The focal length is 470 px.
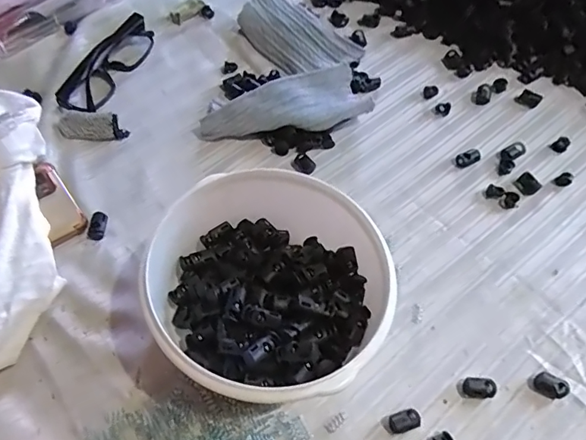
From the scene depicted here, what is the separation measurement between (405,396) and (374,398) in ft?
0.072

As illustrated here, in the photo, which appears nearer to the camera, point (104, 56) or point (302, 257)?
point (302, 257)

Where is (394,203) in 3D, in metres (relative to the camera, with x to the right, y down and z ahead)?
(0.088, -0.013, 0.442)

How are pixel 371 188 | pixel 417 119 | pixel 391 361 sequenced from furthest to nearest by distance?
pixel 417 119 → pixel 371 188 → pixel 391 361

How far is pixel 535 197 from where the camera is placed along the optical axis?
457 mm

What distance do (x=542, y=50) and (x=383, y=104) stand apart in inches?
7.05

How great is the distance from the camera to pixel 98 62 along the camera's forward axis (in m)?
0.509

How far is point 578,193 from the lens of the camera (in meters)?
0.465

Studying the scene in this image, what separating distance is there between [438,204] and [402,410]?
188 millimetres

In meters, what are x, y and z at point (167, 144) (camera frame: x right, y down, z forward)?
(-0.123, -0.072, 0.456)

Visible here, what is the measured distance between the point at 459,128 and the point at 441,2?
16.3 cm

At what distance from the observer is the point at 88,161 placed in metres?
0.437

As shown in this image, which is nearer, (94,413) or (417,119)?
(94,413)

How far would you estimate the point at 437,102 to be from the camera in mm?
514

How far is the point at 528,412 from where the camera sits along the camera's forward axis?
0.353 m

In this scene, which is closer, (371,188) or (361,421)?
(361,421)

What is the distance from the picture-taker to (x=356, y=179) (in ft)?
1.482

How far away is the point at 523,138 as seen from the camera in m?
0.498

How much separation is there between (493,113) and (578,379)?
10.45 inches

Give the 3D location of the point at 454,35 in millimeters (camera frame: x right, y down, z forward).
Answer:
(171, -197, 563)

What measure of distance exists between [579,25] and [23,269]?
57.8 centimetres

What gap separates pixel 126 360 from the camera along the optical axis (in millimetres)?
334

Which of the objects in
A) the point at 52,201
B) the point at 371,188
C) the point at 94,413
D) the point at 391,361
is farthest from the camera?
the point at 371,188
